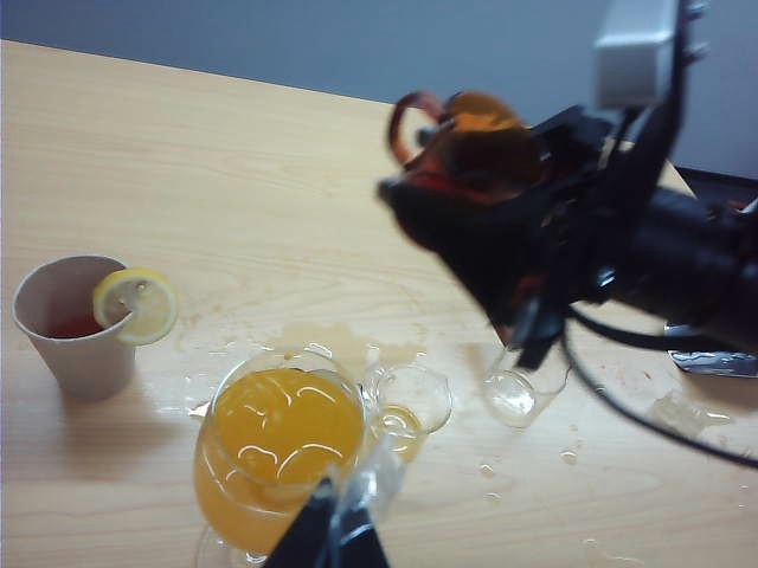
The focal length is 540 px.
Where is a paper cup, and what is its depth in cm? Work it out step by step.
Location: (90, 363)
Opposite edges: (65, 256), (81, 398)
Apparent span = sqrt((81 - 65)^2 + (398 - 256)^2) = 143 px
True span ≈ 10.4 cm
Depth = focal length * true span / apparent span = 540 * 10.4 / 143 = 39.3 cm
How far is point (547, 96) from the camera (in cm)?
213.6
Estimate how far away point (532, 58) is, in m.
1.998
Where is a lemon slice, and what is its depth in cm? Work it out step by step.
Location: (140, 292)
Opposite edges: (135, 268), (135, 344)
Apparent span = 344 - 268 = 76 px
True span ≈ 5.2 cm
Depth = focal length * true span / apparent span = 540 * 5.2 / 76 = 36.9 cm
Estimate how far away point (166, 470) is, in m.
0.387
